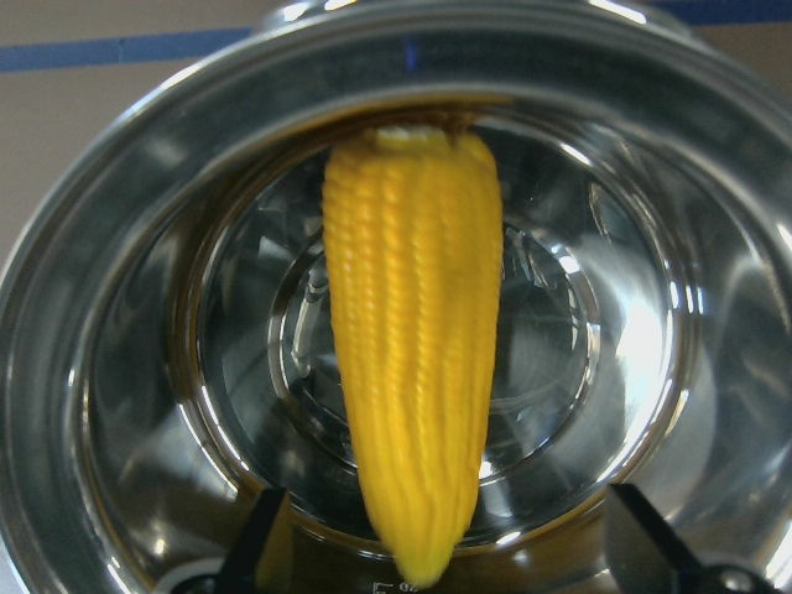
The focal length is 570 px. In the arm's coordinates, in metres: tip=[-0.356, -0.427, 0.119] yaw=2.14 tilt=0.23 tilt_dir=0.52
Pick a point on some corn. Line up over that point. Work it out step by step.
Corn: pixel (411, 201)
Where the gripper would land: (439, 465)
Offset right in the image ≈ -0.008 m
Offset up in the image ≈ 0.082 m
Image right, in the arm's axes = (cos(yaw), sin(yaw)) = (cos(2.14), sin(2.14)) = (-0.539, 0.842)
Image up, in the arm's axes = (-sin(yaw), cos(yaw)) = (-0.842, -0.539)
Move = offset right × image right + offset up × image up = -0.008 × (-0.539, 0.842) + 0.082 × (-0.842, -0.539) = (-0.065, -0.051) m
Goal = tip + move = (-0.356, -0.427) + (-0.065, -0.051) = (-0.421, -0.478) m
Distance to move = √((-0.065)² + (-0.051)²) = 0.083 m
Already lined up (within 0.02 m)? 0.083 ≥ 0.02, so no
